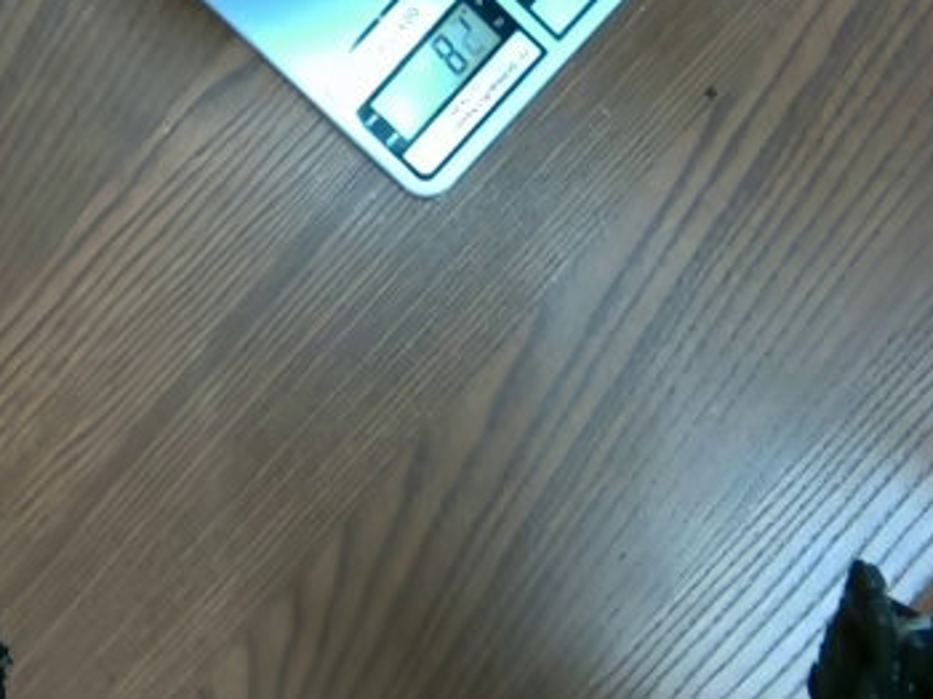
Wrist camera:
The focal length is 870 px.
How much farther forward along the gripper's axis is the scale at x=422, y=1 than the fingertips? 10.8 inches
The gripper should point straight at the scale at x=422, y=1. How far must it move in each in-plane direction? right: 0.0 inches / up: 1.5 inches
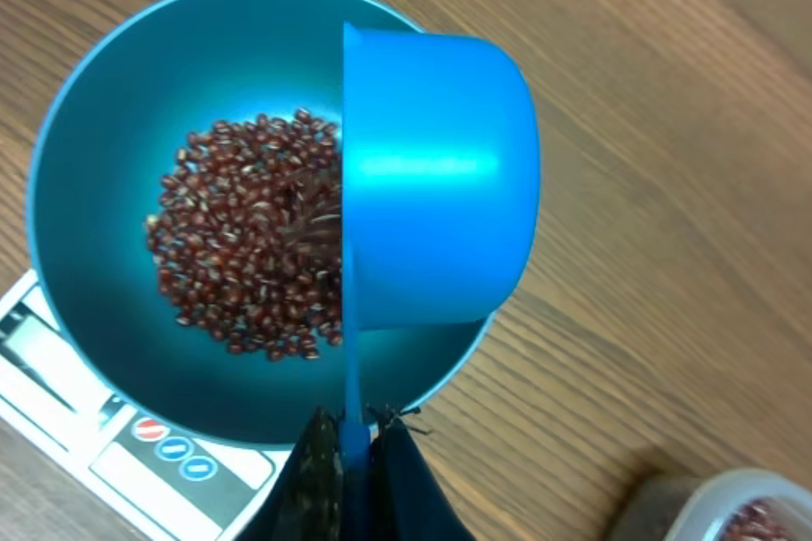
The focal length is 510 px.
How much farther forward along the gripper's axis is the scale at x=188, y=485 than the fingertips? 3.9 inches
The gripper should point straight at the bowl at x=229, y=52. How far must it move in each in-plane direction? left: 2.4 inches / up: 2.3 inches
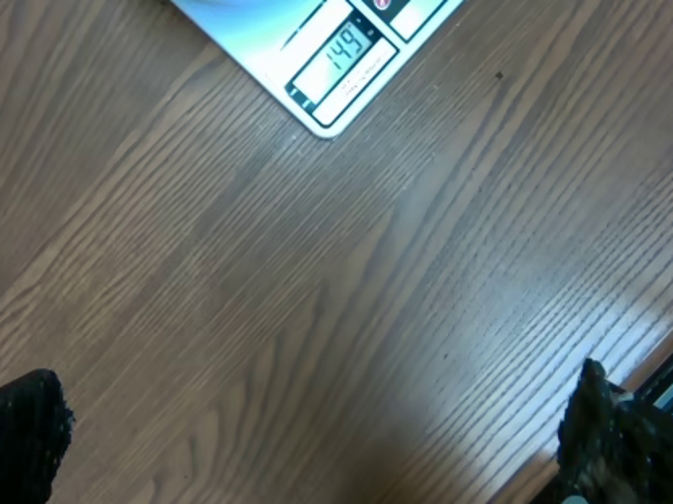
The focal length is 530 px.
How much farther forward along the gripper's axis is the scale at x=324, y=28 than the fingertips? 10.8 inches
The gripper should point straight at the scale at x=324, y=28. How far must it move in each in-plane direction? right: 0.0 inches / up: 1.3 inches
